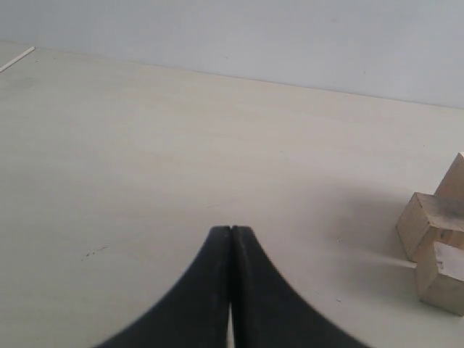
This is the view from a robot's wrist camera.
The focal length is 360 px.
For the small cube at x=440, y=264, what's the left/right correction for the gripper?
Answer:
Roughly 6.8 in to the right.
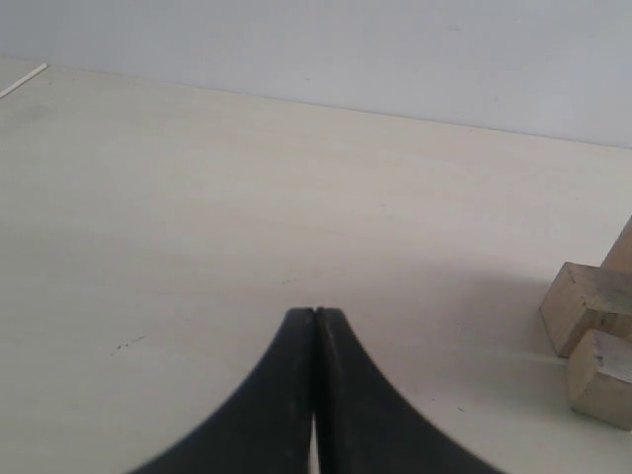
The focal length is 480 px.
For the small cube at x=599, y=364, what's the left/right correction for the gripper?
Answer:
Roughly 6.8 in to the right.
